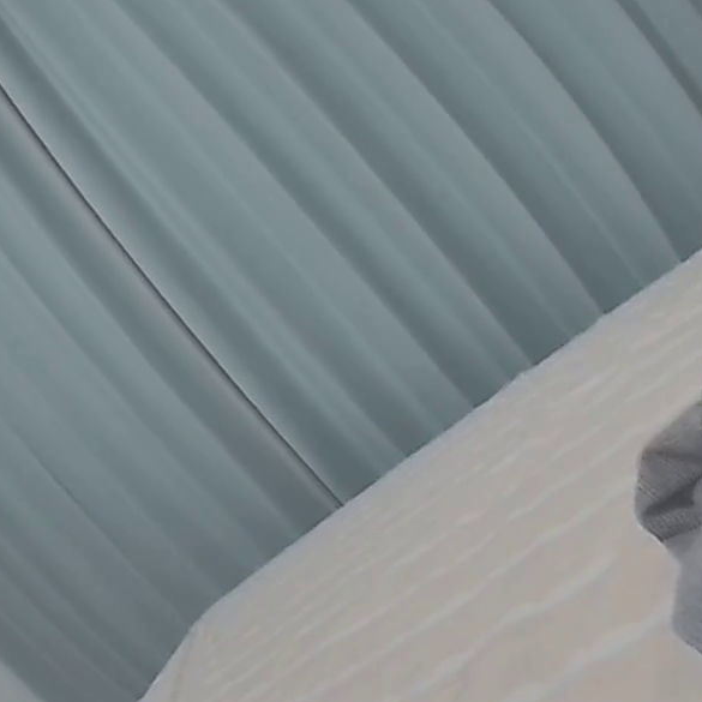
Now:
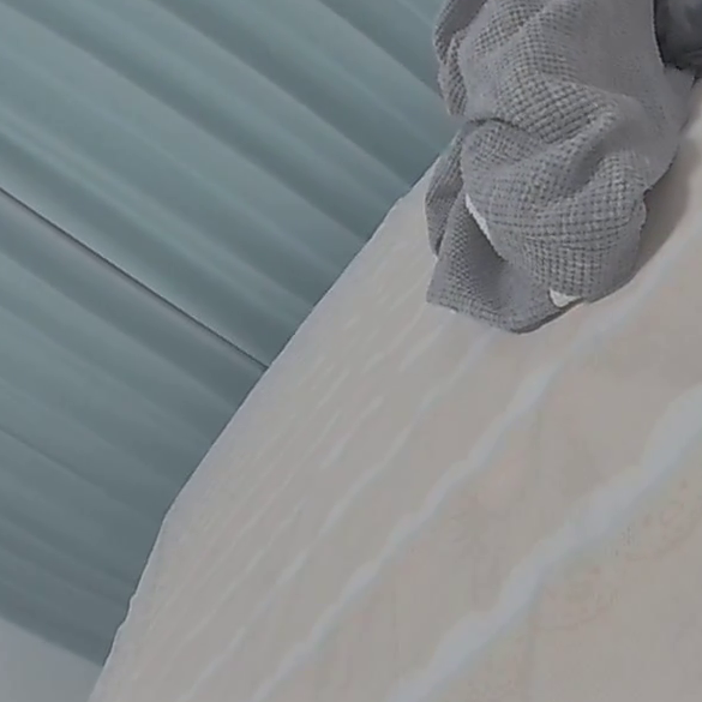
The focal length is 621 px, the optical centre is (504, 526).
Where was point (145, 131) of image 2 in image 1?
[282, 239]
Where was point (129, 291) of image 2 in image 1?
[224, 389]
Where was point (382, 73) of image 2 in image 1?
[527, 243]
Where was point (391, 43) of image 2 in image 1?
[543, 215]
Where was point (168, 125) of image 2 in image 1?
[306, 239]
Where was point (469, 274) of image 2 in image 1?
out of view
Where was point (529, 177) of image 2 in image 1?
out of view
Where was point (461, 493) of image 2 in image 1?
out of view
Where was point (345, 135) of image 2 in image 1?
[477, 294]
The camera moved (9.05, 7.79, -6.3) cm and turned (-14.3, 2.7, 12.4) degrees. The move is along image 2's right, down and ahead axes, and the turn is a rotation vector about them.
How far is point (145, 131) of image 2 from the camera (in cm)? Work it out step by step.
In image 1: (282, 239)
Lens distortion: too large to triangulate
Depth by eye ≈ 112.4 cm
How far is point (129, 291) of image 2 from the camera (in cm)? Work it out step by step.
In image 1: (224, 389)
Lens distortion: too large to triangulate
Depth by eye ≈ 135.4 cm
